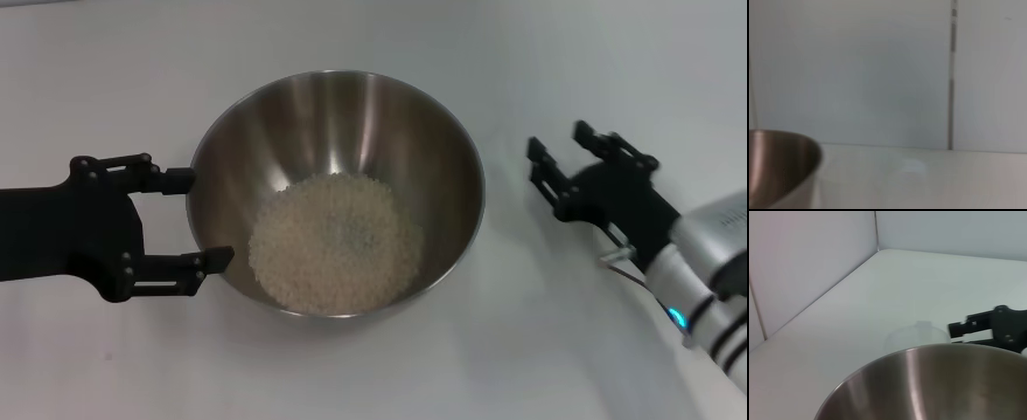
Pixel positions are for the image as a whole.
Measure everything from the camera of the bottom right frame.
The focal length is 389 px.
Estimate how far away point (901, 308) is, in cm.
64.3
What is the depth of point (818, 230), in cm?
65.0
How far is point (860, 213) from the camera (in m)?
0.785
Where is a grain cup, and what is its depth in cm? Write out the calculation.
Position in the image: (915, 336)
Endpoints: (885, 340), (942, 330)
Size in pixels = sqrt((942 - 885)^2 + (340 - 330)^2) = 58 px
Actual size: about 8.6 cm
Depth = focal length * actual size / size in pixels = 389 * 8.6 / 58 = 57.7 cm
